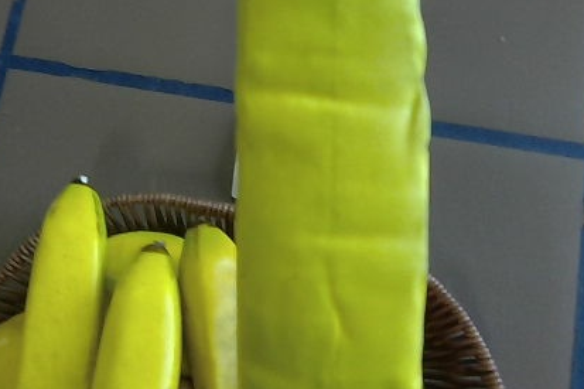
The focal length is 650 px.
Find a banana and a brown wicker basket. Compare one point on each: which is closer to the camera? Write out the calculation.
Banana: pixel (139, 354), depth: about 30.4 cm
Brown wicker basket: pixel (463, 386), depth: about 35.9 cm
Compare the depths: 30.4 < 35.9
Closer: banana
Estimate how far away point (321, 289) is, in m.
0.101
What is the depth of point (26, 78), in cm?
46.1
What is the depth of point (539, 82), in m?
0.422
